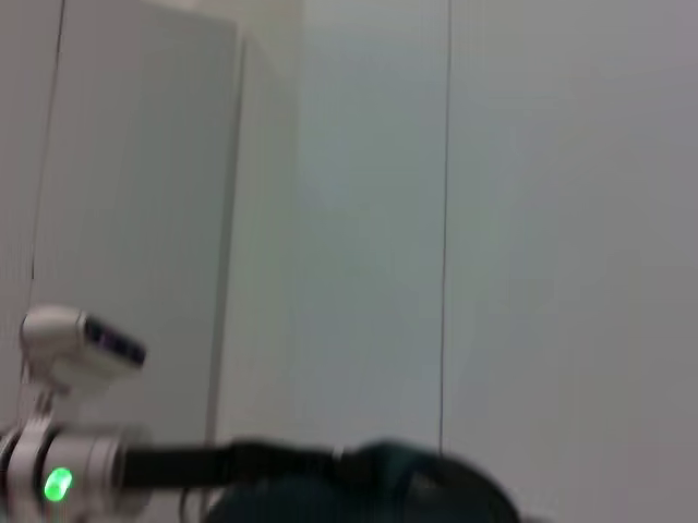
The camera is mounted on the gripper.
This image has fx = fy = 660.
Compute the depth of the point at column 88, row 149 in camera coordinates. Roughly 1.26 m.
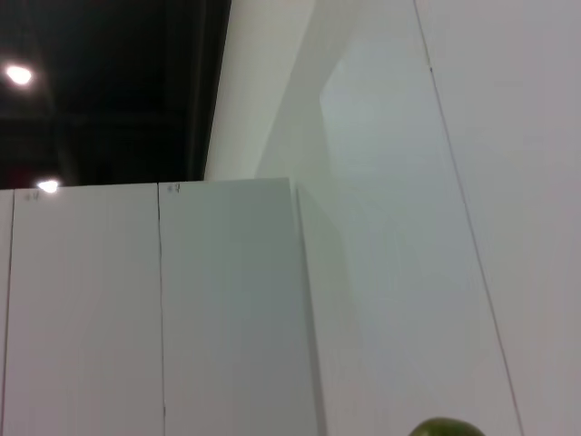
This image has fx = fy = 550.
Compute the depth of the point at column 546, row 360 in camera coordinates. Roughly 0.51 m.
